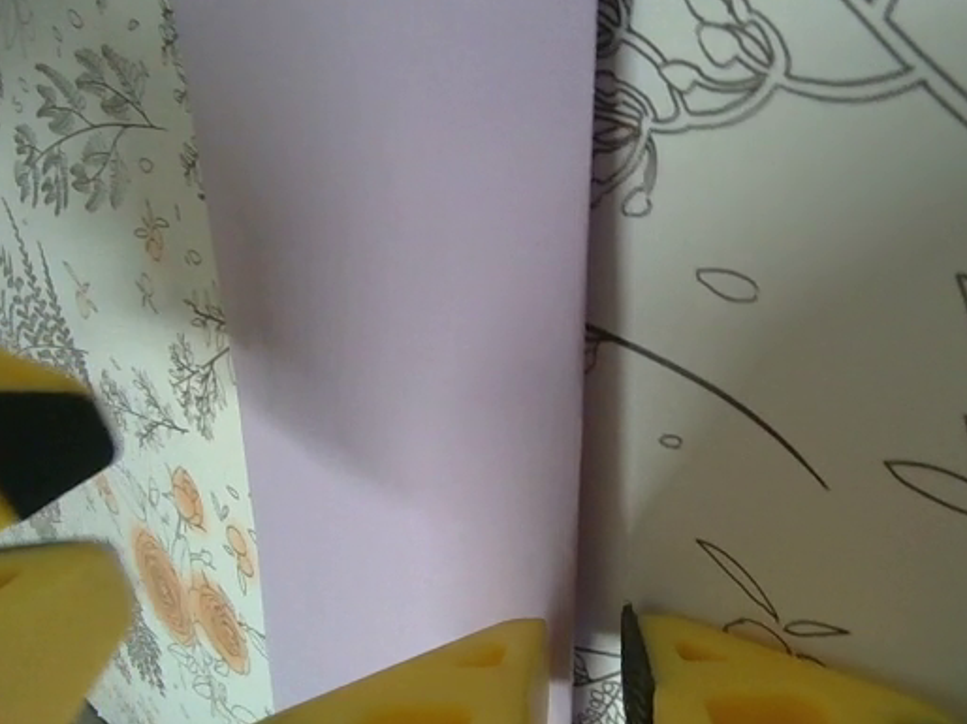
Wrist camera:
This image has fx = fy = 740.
lateral offset of the paper at (883, 350) from the gripper fingers? Tell me briefly. -> That's 2.5 centimeters to the right.
Gripper-frame vertical error to the paper at (883, 350)? Tell me briefly. -> Offset is 4.6 centimeters up.
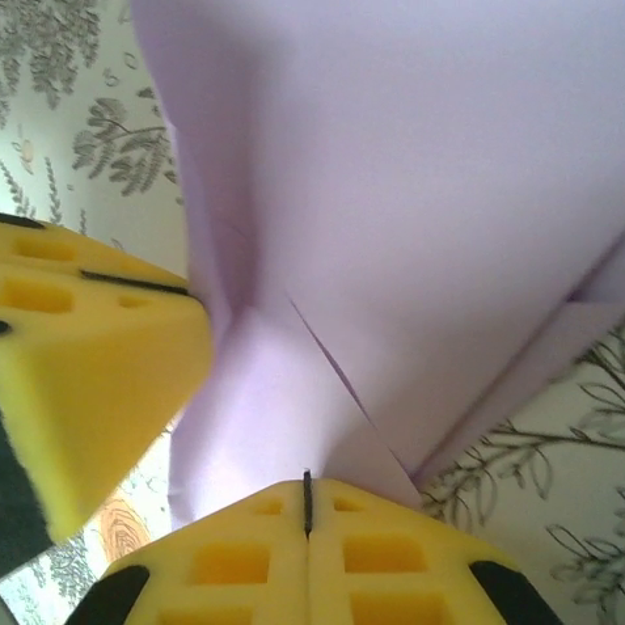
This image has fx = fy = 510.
lateral offset of the paper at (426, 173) from the gripper fingers? Tell me briefly. -> That's 1.8 centimeters to the right.
Gripper-frame vertical error to the paper? Tell me briefly. -> Offset is 5.8 centimeters up.
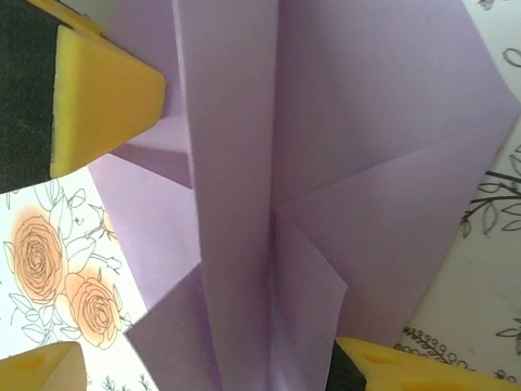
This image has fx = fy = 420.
lateral offset of the lavender paper sheet at (372, 116) from the gripper fingers? Tell me briefly. -> That's 4.0 centimeters to the right.
Gripper-frame vertical error to the lavender paper sheet at (372, 116)? Tell me briefly. -> Offset is 4.7 centimeters up.
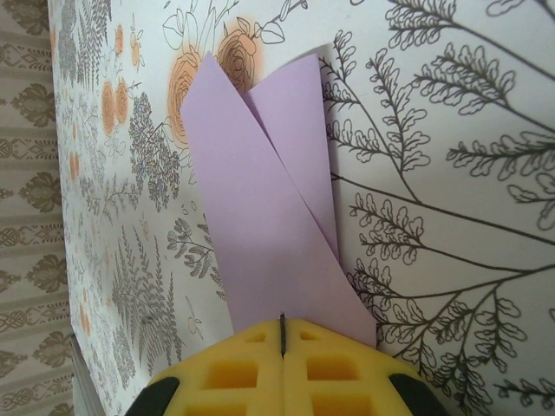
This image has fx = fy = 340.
Gripper-frame vertical error to the paper at (278, 264)? Tell me briefly. -> Offset is 1.4 centimeters up.
